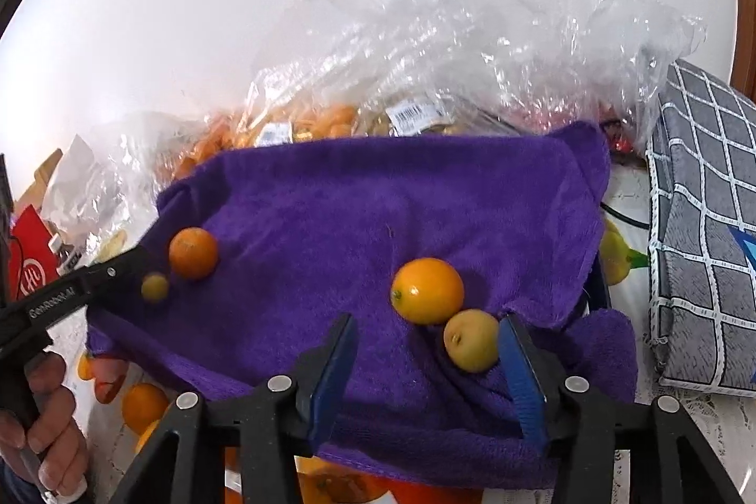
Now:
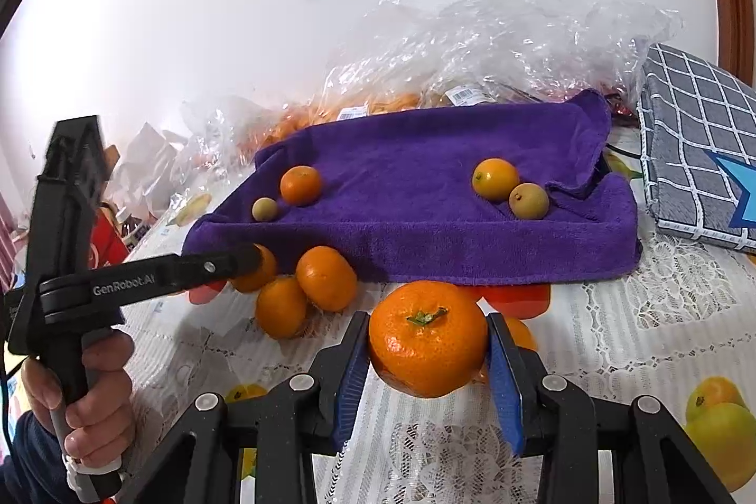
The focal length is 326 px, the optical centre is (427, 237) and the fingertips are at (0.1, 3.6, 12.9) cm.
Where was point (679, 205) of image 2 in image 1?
[696, 355]
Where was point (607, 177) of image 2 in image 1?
[602, 318]
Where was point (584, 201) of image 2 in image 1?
[559, 342]
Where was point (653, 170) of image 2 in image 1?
[666, 274]
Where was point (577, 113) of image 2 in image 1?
[564, 158]
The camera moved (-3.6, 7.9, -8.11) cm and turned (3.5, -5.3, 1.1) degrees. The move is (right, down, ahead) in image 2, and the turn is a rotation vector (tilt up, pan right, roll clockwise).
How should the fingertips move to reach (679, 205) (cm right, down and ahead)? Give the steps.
In image 1: (696, 355)
Lens distortion: too large to triangulate
Depth by eye ≈ 17.0 cm
Right of the camera ≈ 16.9 cm
Down from the camera ≈ -2.1 cm
From the fingertips = (right, down, depth) - fingertips = (16.9, -2.1, 17.0) - (0.1, 3.6, 12.9) = (16.8, -5.7, 4.1) cm
Between the fingers? no
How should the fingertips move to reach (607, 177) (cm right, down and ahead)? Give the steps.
In image 1: (602, 318)
Lens distortion: too large to triangulate
Depth by eye ≈ 19.2 cm
Right of the camera ≈ 12.0 cm
Down from the camera ≈ -4.0 cm
From the fingertips = (right, down, depth) - fingertips = (12.0, -4.0, 19.2) - (0.1, 3.6, 12.9) = (11.9, -7.6, 6.3) cm
Between the fingers? no
